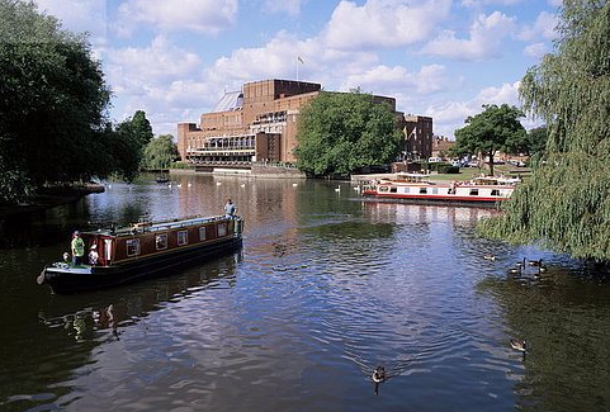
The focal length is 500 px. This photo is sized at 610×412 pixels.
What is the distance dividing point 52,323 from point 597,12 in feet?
74.3

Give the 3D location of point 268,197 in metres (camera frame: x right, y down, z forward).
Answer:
(-4.94, -1.18, 66.73)

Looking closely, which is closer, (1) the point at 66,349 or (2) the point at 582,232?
(1) the point at 66,349

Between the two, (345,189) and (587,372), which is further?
(345,189)

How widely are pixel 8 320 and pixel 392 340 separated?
41.2ft

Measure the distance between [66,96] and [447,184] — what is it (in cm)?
5098

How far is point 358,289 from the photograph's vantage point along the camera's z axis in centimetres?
2078

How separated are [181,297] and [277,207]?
112ft

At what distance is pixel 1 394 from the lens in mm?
11583

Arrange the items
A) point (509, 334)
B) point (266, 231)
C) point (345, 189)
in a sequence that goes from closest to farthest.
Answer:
point (509, 334) < point (266, 231) < point (345, 189)

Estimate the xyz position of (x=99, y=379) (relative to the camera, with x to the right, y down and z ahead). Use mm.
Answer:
(-5145, 4350, 12395)

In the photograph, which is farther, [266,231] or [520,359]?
[266,231]

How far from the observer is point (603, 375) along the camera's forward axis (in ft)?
42.2

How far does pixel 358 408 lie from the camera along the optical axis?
1121cm

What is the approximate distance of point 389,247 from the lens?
3042 centimetres

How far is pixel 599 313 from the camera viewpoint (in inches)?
693

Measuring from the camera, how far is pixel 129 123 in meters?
49.6

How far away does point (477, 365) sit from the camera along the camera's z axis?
44.1ft

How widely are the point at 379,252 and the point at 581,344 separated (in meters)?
14.5

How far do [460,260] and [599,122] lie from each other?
10.2 m

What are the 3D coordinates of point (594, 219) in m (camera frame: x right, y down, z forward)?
(10.29, 0.50, 17.97)

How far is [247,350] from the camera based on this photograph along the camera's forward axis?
14275 millimetres

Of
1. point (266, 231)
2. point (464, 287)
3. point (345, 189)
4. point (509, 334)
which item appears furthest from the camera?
point (345, 189)
